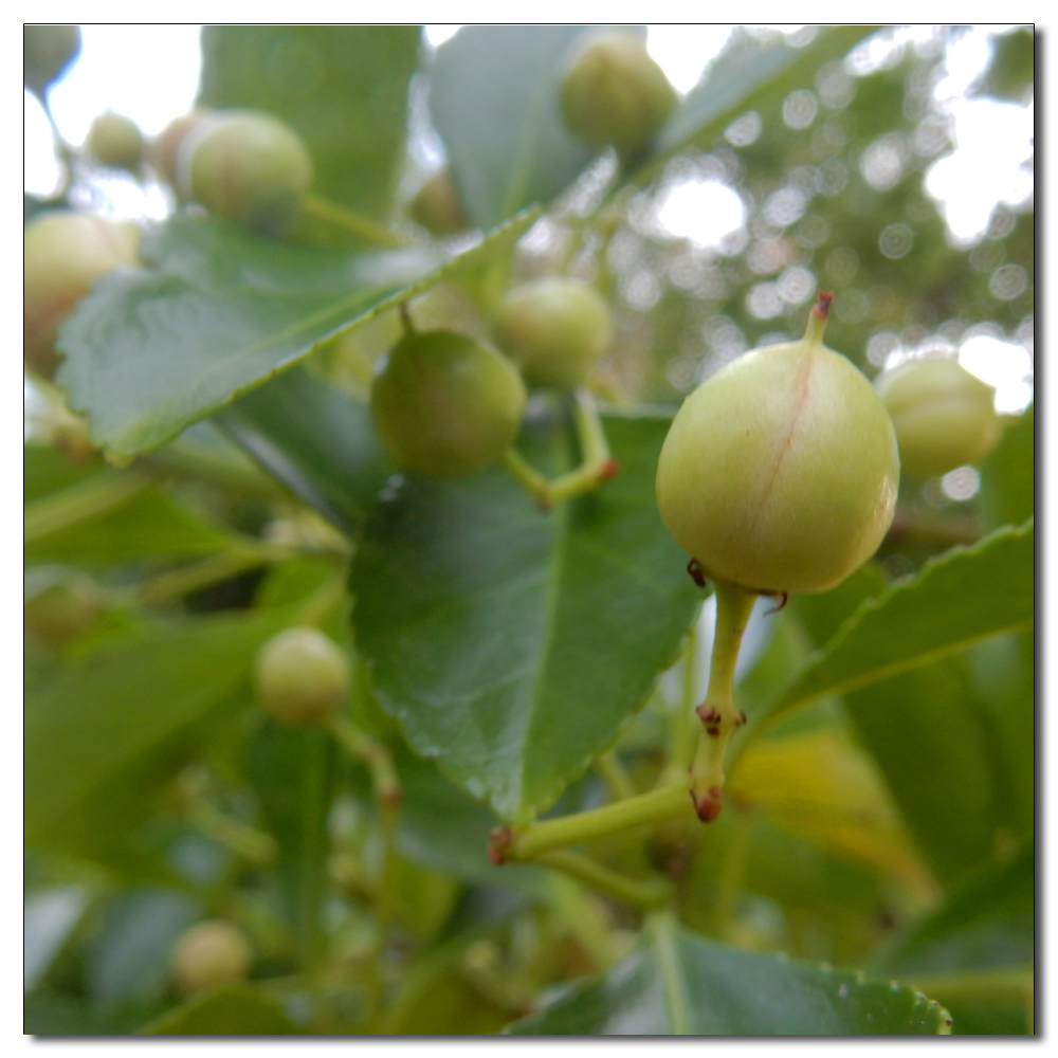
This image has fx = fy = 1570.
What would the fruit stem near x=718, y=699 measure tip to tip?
1.1 cm
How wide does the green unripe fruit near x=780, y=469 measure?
1.0 cm
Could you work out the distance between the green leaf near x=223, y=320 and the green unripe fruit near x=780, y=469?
3.5 cm
